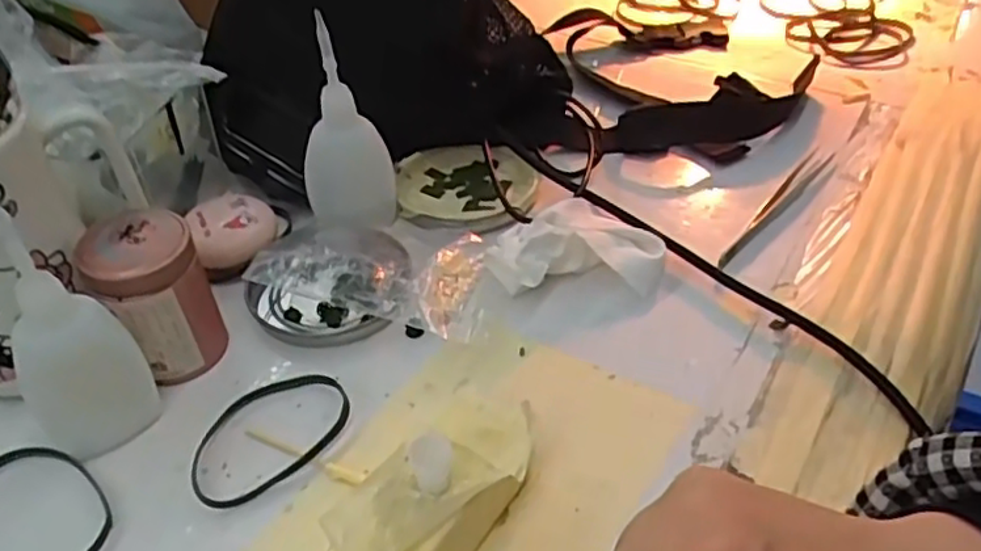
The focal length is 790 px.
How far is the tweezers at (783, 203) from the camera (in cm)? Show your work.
Edge pixels: (822, 156), (718, 267)
Physical size across the line of sight ≈ 8.1 cm
Size in pixels = √((822 - 718)² + (267 - 156)²) = 152 px
Distance = focal length × physical size / size in pixels = 790 × 8.1 / 152 = 42.1 cm
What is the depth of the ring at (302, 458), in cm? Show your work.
Edge pixels: (191, 483), (343, 387)
Physical size across the line of sight ≈ 7.4 cm
Size in pixels = √((343 - 191)² + (483 - 387)²) = 180 px
Distance = focal length × physical size / size in pixels = 790 × 7.4 / 180 = 32.5 cm
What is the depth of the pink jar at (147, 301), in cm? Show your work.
Edge pixels: (117, 213), (180, 382)
Physical size across the line of sight ≈ 7.8 cm
Size in pixels = √((180 - 117)² + (382 - 213)²) = 180 px
Distance = focal length × physical size / size in pixels = 790 × 7.8 / 180 = 34.2 cm
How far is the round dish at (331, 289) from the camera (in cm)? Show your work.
Edge pixels: (245, 285), (413, 285)
Physical size across the line of sight ≈ 8.1 cm
Size in pixels = 413 - 245 = 168 px
Distance = focal length × physical size / size in pixels = 790 × 8.1 / 168 = 38.1 cm
